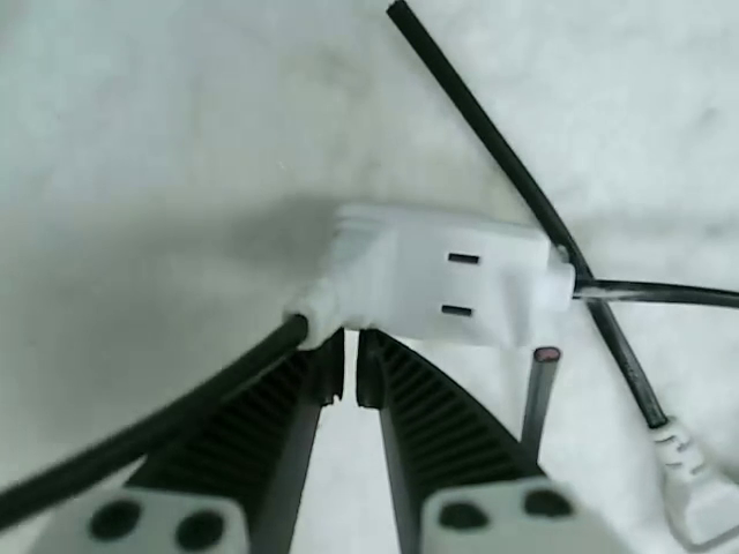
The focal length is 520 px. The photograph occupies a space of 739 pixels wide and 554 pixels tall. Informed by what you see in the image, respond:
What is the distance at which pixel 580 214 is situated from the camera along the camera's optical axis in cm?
13.4

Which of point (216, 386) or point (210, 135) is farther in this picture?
point (210, 135)

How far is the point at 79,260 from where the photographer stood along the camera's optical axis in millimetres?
134

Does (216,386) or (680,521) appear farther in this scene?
(680,521)

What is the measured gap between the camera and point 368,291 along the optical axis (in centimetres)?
12.7

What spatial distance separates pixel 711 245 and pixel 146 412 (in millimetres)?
158

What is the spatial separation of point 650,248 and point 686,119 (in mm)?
33

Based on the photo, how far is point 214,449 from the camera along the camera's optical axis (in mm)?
89

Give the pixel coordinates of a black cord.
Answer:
(150, 421)

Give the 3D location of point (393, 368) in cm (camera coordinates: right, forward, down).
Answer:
(0.3, 11.6, 2.0)

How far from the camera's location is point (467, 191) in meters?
0.132

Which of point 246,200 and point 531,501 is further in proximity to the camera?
point 246,200

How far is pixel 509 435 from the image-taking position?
95mm

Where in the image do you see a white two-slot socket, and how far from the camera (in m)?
(445, 281), 0.129 m

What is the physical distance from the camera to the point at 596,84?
0.126 meters

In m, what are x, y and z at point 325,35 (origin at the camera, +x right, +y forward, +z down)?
(-0.013, 0.123, -0.057)

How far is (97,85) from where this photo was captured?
125 mm

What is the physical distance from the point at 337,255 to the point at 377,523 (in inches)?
3.30

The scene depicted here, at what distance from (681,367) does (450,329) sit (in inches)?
2.68
